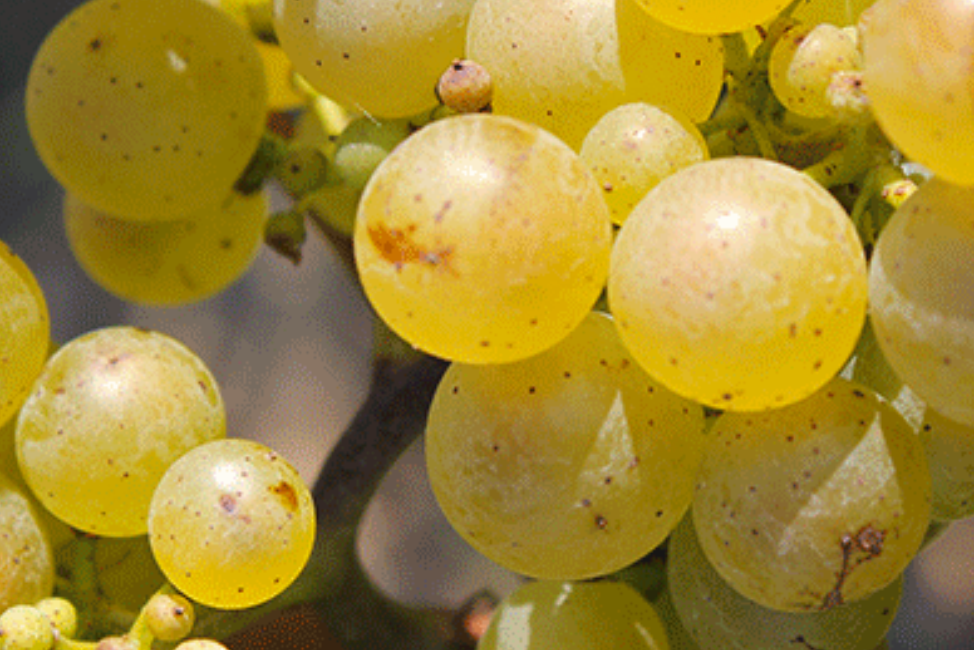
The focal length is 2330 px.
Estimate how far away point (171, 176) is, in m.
0.146
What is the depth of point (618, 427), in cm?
12.3
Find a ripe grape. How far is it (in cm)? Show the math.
Pixel: (563, 455)
Endpoints: (428, 455), (701, 458)
Size in pixels = sqrt((701 - 428)^2 + (458 - 455)^2) = 273 px
Real size: about 1.5 cm
Depth = focal length * real size / size in pixels = 2330 * 1.5 / 273 = 12.8 cm
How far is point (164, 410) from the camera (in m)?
0.133
